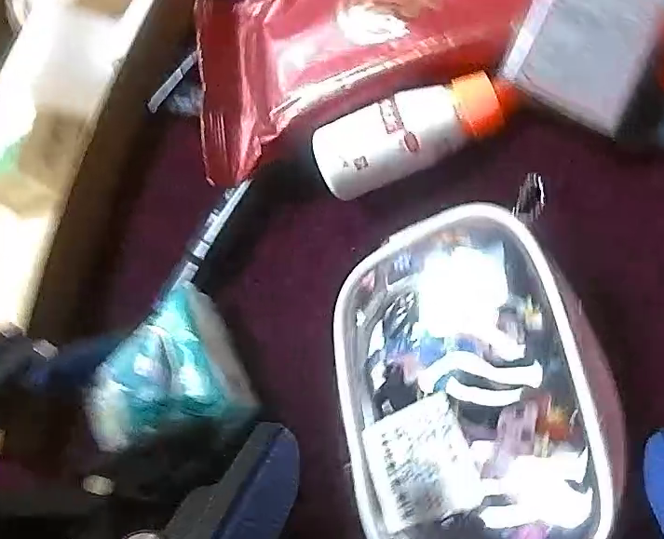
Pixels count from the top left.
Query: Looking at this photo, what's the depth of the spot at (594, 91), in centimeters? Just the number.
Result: 14.2
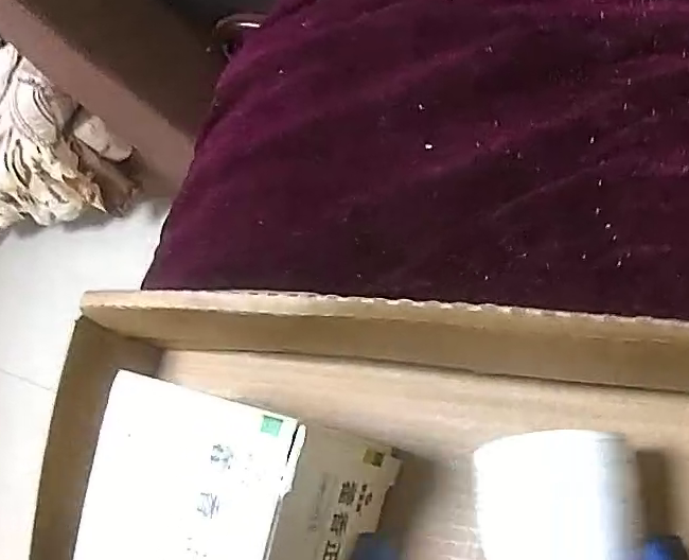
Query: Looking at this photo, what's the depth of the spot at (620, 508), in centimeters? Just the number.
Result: 11.3
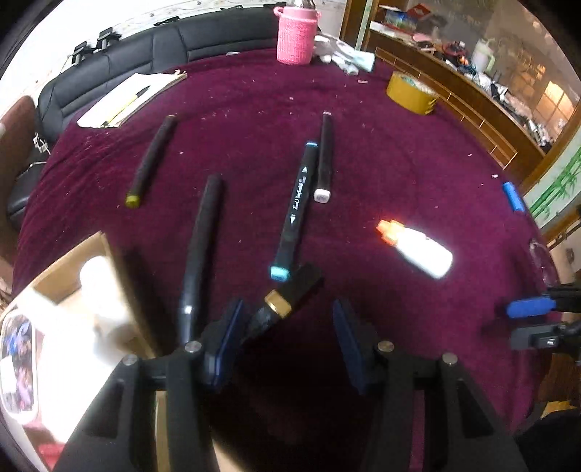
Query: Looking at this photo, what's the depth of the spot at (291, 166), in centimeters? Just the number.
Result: 21.5
